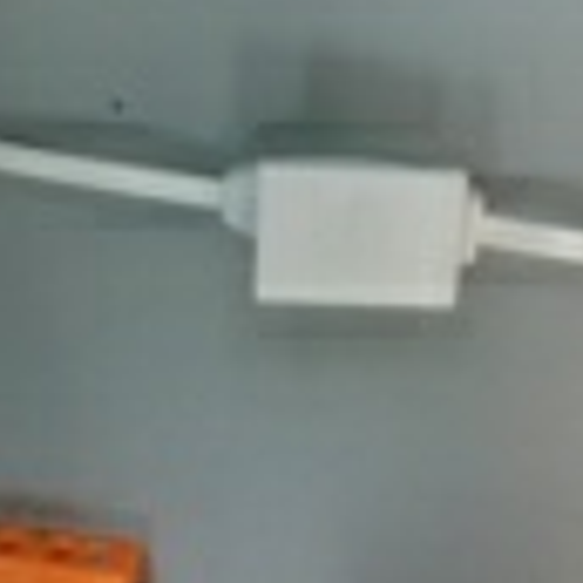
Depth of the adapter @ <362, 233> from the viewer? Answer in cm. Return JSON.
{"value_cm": 21.6}
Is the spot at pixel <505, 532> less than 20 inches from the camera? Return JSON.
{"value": true}
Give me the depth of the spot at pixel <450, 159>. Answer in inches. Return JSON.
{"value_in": 9.1}
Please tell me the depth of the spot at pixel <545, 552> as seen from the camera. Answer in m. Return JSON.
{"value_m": 0.267}
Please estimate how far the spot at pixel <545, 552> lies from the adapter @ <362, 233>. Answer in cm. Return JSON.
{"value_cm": 11.0}
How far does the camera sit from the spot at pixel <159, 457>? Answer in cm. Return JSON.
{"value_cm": 27.8}
